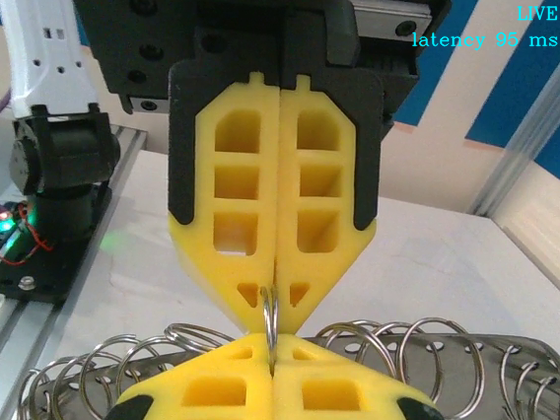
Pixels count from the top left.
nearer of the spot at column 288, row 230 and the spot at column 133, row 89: The spot at column 288, row 230
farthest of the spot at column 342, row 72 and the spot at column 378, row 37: The spot at column 378, row 37
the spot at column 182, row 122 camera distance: 8.9 centimetres
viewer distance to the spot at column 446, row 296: 53.9 centimetres
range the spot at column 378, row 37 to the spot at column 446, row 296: 49.6 centimetres
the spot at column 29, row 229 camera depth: 39.1 centimetres
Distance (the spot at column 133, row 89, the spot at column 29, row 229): 34.7 centimetres
